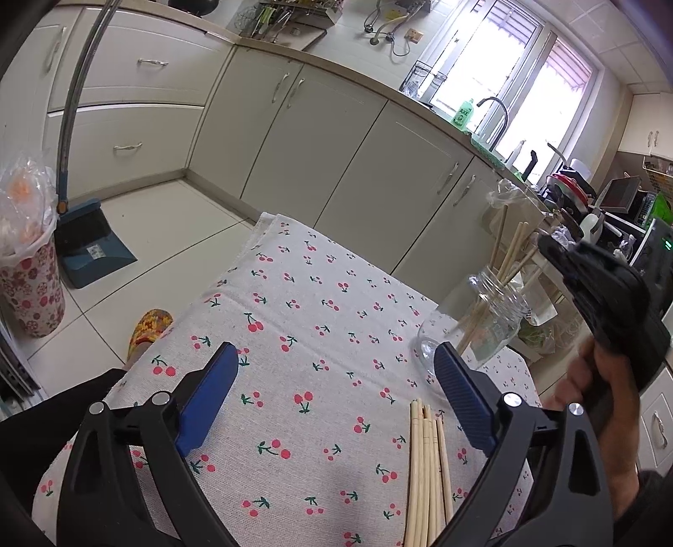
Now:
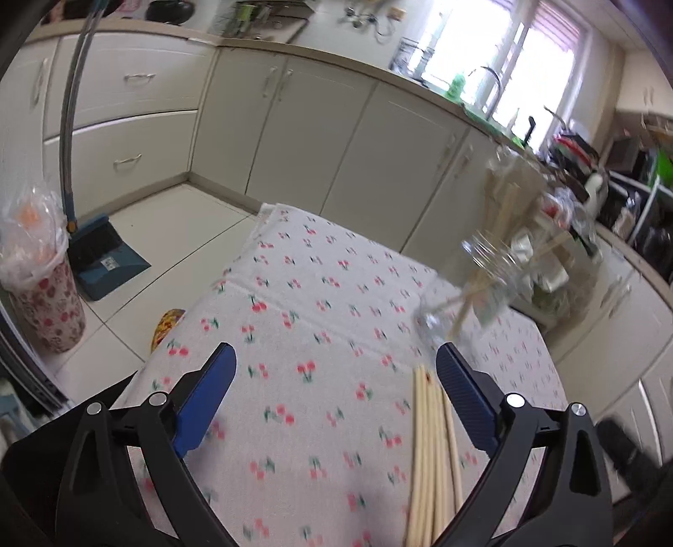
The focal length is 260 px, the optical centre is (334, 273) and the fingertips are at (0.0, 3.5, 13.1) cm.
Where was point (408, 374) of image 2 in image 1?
[405, 408]
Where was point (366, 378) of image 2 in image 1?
[363, 410]
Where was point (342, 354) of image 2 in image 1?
[340, 383]
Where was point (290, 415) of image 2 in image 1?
[286, 447]
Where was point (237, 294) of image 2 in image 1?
[232, 310]
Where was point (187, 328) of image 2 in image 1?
[175, 342]
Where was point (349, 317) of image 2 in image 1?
[347, 344]
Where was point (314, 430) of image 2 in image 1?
[310, 463]
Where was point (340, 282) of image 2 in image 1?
[340, 306]
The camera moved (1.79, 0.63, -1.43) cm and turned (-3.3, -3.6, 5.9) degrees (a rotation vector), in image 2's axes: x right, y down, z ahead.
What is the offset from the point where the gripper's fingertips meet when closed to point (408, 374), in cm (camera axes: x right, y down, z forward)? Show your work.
In image 1: (405, 408)
Lens distortion: too large to triangulate
Estimated depth ≈ 21.2 cm
Right of the camera ≈ 6.6 cm
Down from the camera ≈ 9.0 cm
Offset = (right, down, depth) − fingertips = (6.6, 9.0, 21.2) − (0.0, 3.5, 13.1) = (6.6, 5.5, 8.1) cm
Is that point where the fingertips would close? no
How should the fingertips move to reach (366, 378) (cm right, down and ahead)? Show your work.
In image 1: (363, 410)
Lens distortion: too large to triangulate
Estimated depth ≈ 19.2 cm
Right of the camera ≈ 2.5 cm
Down from the camera ≈ 8.3 cm
Offset = (right, down, depth) − fingertips = (2.5, 8.3, 19.2) − (0.0, 3.5, 13.1) = (2.5, 4.8, 6.1) cm
Is that point where the fingertips would close? no
